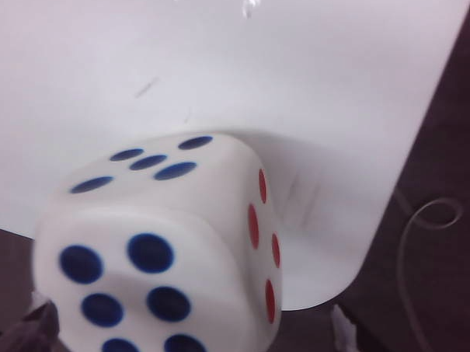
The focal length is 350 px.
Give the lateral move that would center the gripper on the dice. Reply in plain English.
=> 1.2 centimetres to the left or so.
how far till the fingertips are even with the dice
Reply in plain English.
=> The dice: 1.6 centimetres.
